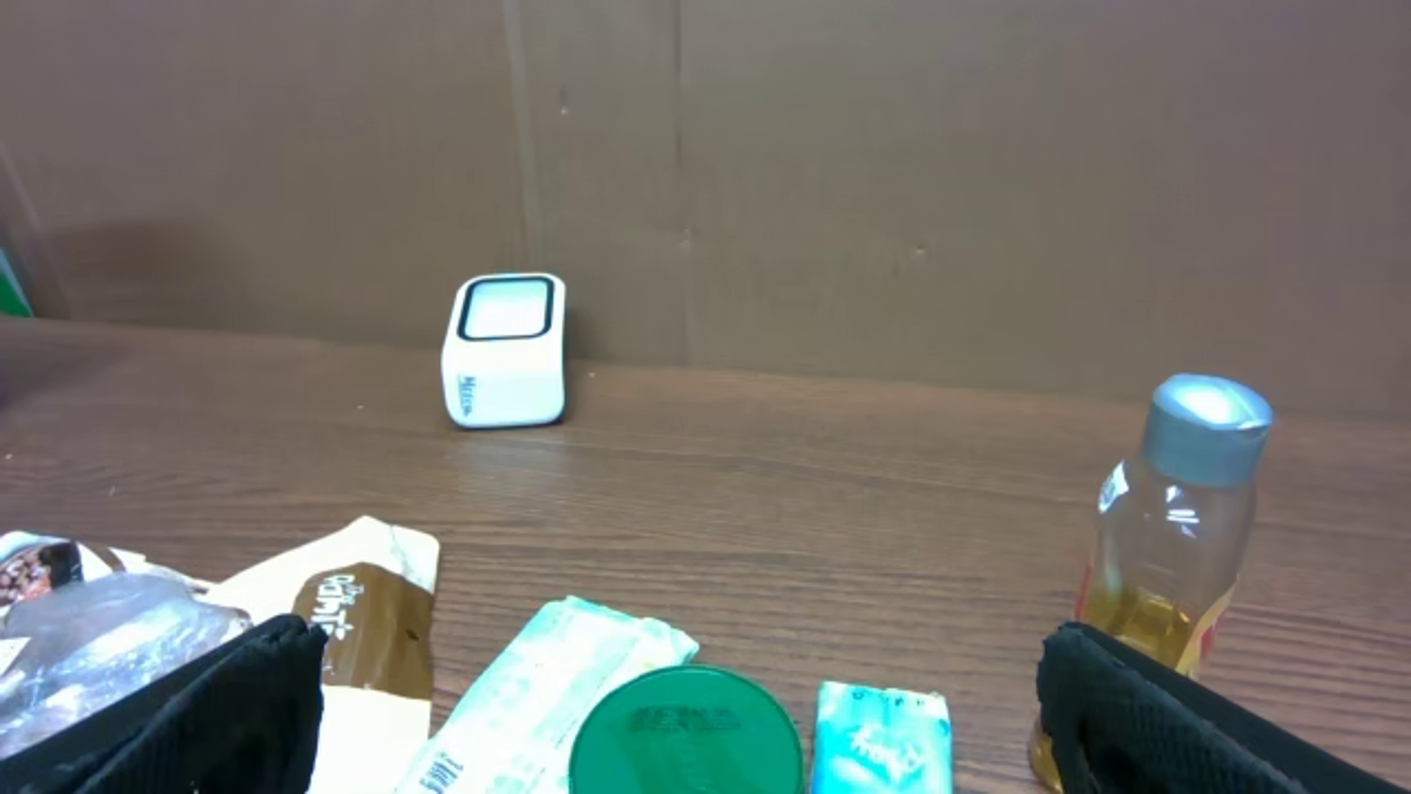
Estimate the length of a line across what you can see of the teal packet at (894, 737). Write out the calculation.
True span: about 5.0 cm
Edges: (816, 737), (951, 737)
Span in pixels = 951 - 816 = 135 px
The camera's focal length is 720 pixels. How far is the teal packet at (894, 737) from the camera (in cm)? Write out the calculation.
Distance from the camera = focal length * true span / span in pixels = 720 * 5.0 / 135 = 26.7 cm
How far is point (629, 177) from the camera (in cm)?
59.5
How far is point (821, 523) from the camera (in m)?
0.43
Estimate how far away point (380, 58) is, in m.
0.61
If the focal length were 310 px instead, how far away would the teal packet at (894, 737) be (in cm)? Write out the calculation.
Distance from the camera = focal length * true span / span in pixels = 310 * 5.0 / 135 = 11.5 cm
